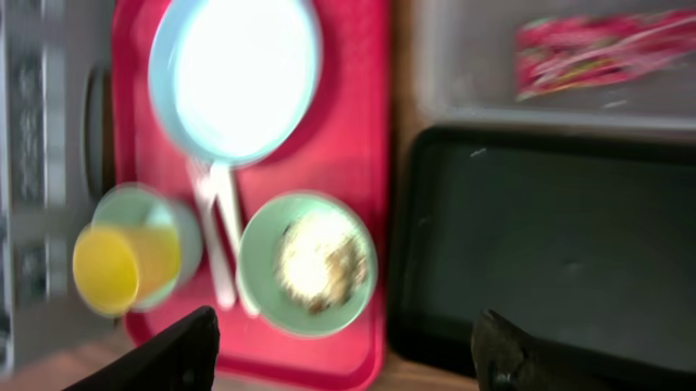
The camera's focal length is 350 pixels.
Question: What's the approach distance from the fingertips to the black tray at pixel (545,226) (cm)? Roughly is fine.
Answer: Still 17 cm.

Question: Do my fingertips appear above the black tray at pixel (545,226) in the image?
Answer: No.

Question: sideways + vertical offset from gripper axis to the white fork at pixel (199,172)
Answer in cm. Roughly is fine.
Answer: Shift 15 cm left and 6 cm down.

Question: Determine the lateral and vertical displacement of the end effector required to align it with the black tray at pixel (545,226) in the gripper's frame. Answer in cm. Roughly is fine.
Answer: It's 15 cm right and 6 cm down.

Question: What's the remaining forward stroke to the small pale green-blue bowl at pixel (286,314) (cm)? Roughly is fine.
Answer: About 17 cm, forward only.

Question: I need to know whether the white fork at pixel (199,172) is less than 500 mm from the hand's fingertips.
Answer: Yes

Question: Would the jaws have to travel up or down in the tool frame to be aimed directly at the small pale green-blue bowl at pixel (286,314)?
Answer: It's down.

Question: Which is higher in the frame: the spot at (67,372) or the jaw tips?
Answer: In the frame, the jaw tips appear higher than the spot at (67,372).

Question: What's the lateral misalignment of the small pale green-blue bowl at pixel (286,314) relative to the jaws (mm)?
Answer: Roughly 52 mm left.

